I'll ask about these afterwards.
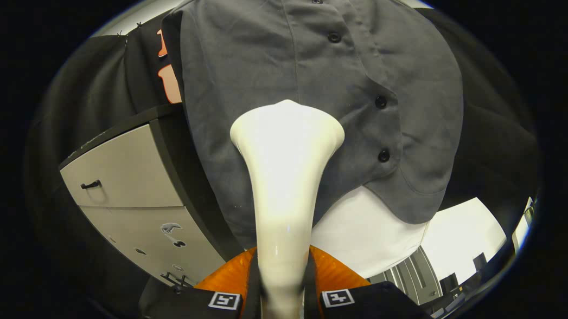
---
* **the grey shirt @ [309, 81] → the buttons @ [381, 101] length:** 9.4 centimetres.
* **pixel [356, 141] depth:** 20.7 centimetres.
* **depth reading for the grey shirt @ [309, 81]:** 19.0 centimetres.
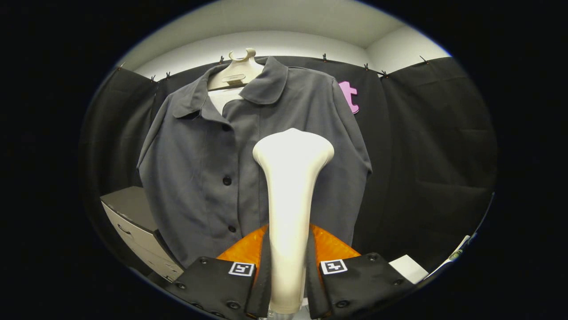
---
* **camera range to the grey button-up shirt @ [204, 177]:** 22.6 centimetres.
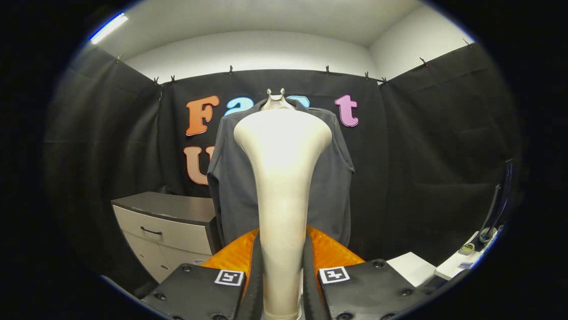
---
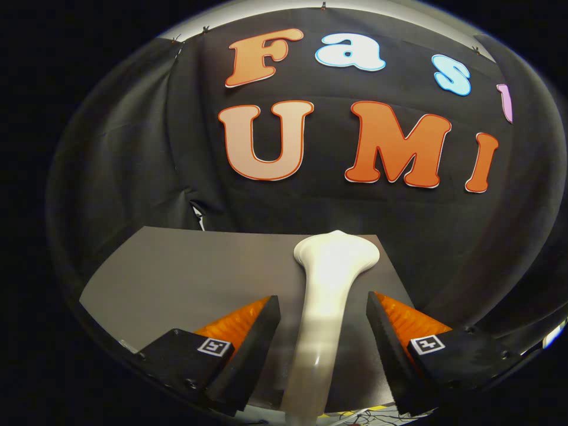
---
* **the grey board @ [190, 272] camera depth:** 24.1 centimetres.
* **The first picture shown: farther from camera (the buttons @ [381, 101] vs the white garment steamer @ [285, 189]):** The buttons.
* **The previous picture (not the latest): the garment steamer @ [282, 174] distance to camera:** 12.0 centimetres.
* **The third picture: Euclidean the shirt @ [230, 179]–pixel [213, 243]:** 27.8 centimetres.
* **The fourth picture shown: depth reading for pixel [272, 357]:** 13.1 centimetres.
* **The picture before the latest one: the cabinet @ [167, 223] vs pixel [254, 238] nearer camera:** Pixel [254, 238].
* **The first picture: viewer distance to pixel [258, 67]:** 18.7 centimetres.
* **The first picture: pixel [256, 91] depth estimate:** 19.5 centimetres.
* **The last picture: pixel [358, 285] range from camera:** 20.5 centimetres.
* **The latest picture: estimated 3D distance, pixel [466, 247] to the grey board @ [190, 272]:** 101.0 centimetres.
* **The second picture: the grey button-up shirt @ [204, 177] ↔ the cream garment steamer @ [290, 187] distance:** 18.0 centimetres.
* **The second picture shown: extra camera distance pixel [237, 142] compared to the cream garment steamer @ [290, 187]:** 10.0 centimetres.
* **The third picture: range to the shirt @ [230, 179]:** 50.9 centimetres.
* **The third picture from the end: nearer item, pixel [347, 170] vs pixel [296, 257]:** Pixel [296, 257].
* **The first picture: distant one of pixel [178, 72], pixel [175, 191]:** Pixel [175, 191].
